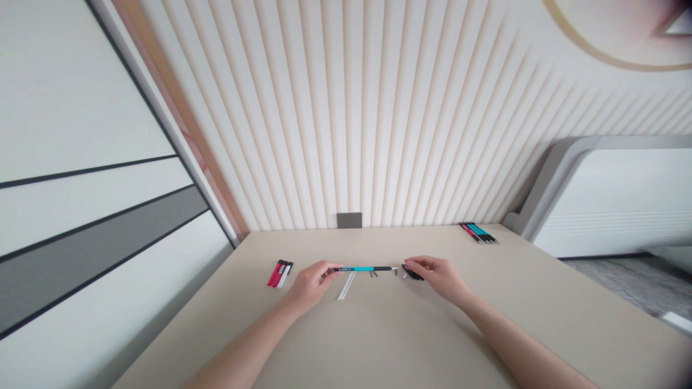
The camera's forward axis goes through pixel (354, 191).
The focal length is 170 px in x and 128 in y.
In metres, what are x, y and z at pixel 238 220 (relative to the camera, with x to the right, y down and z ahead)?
(-0.397, 0.130, 0.584)

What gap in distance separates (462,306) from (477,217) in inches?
18.78

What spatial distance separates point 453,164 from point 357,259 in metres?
0.466

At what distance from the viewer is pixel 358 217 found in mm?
598

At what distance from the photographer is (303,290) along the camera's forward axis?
0.312 m

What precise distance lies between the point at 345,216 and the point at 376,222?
126mm

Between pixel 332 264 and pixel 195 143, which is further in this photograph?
pixel 195 143

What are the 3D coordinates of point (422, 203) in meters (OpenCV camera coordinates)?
(0.239, 0.054, 0.602)

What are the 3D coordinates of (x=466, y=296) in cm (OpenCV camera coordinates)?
(19.7, 24.5, 30.1)

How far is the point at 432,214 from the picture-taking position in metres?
0.626

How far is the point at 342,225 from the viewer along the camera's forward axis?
616mm

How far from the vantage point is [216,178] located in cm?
49.1

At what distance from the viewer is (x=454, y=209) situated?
0.627 meters

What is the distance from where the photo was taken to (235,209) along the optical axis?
55.5cm

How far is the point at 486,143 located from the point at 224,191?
0.791m

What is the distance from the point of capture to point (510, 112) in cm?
44.2

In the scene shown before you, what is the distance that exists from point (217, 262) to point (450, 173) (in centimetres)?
77.4

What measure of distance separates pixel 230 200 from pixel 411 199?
58.9cm

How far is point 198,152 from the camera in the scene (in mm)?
438
